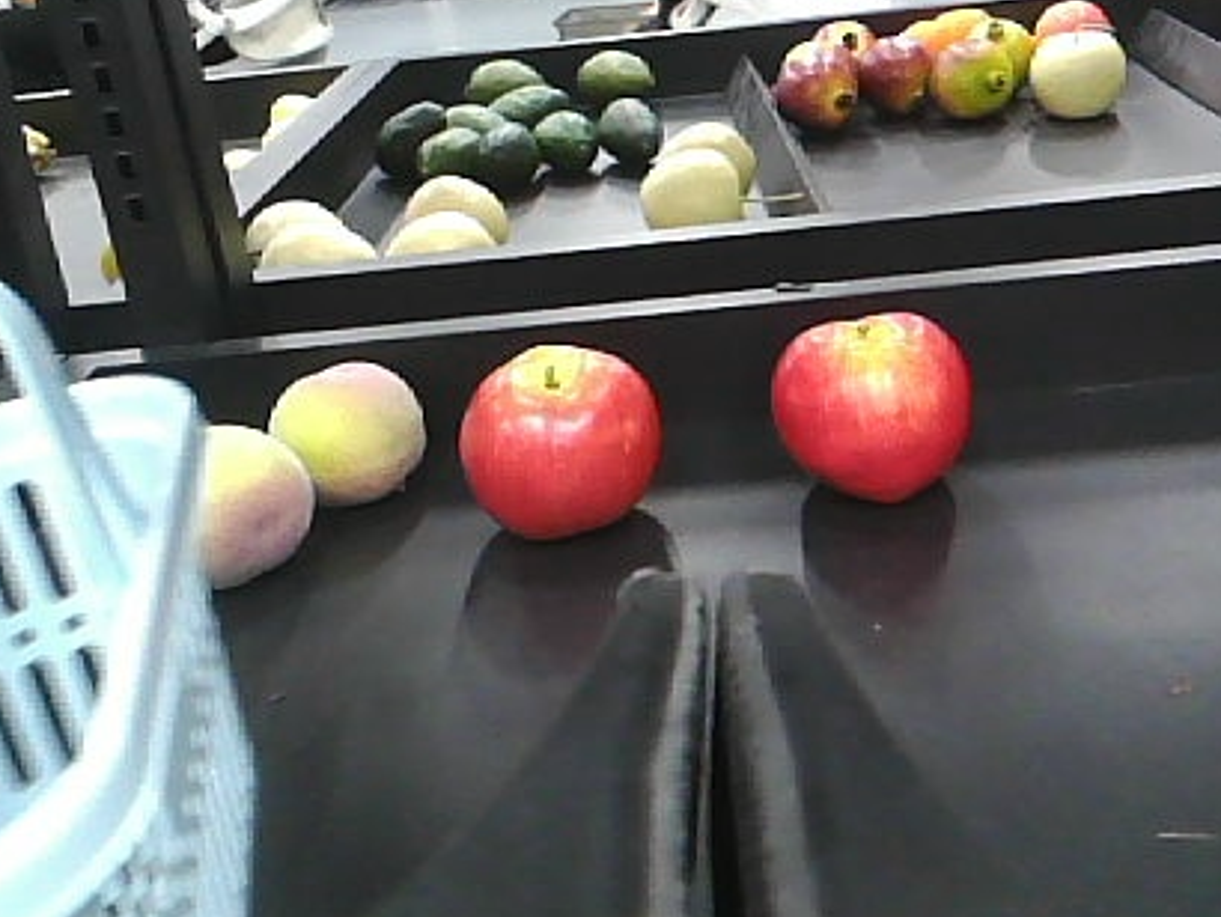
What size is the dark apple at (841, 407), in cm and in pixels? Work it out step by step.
Actual size ≈ 9.4 cm
Edge pixels: (772, 407), (969, 407)
Apparent size = 969 - 772 = 197 px
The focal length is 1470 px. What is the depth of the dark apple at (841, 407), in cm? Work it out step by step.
Depth = focal length × actual size / apparent size = 1470 × 9.4 / 197 = 70.1 cm
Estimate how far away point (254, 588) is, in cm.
71.1
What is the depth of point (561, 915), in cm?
7.0
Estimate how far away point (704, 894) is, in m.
0.100
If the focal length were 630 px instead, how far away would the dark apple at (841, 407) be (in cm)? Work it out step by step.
Depth = focal length × actual size / apparent size = 630 × 9.4 / 197 = 30.1 cm
